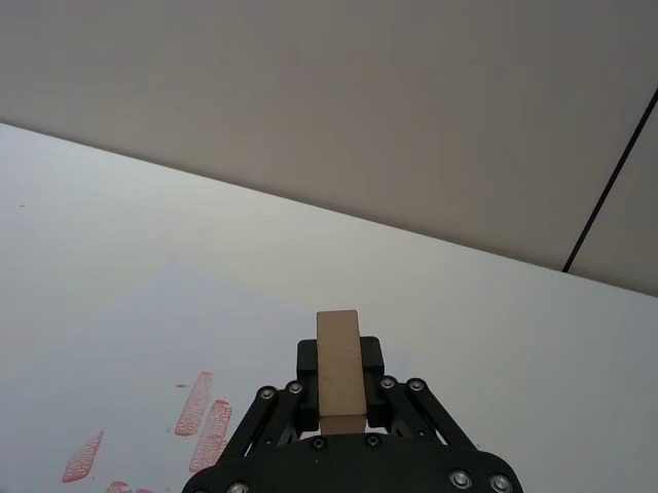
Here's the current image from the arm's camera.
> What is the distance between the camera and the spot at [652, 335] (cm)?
32.7
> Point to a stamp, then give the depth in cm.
[339, 354], 15.8 centimetres
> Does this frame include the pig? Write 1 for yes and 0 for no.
0
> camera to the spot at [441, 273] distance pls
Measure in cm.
36.6
